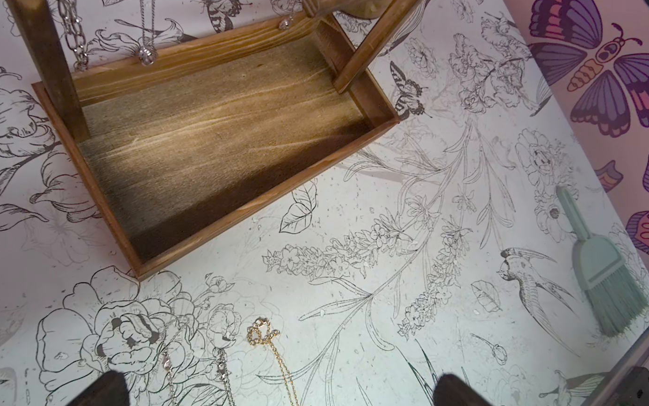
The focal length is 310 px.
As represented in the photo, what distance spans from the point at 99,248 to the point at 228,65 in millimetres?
207

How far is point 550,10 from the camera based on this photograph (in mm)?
658

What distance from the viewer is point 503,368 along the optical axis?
37.6 cm

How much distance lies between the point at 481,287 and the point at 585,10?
53.3cm

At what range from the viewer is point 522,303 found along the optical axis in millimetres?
424

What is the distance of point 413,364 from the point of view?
321 millimetres

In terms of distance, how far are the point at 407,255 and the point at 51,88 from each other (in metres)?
0.34

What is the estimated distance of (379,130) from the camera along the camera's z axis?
13.63 inches

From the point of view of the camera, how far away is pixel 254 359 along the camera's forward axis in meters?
0.25

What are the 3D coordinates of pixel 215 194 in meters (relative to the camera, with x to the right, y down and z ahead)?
(-0.099, -0.008, 0.271)

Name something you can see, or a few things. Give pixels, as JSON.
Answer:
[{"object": "heavy link chain", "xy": [67, 1]}, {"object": "gold chain", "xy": [262, 332]}]

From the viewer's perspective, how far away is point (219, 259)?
10.23 inches

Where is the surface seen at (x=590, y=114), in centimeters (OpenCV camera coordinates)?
(47.4, -14.8, 64.7)

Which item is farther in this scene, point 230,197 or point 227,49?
point 227,49

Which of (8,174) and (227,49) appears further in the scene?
(227,49)

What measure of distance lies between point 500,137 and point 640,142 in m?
0.28

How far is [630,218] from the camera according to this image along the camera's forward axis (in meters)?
0.64

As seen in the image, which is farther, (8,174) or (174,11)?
(174,11)
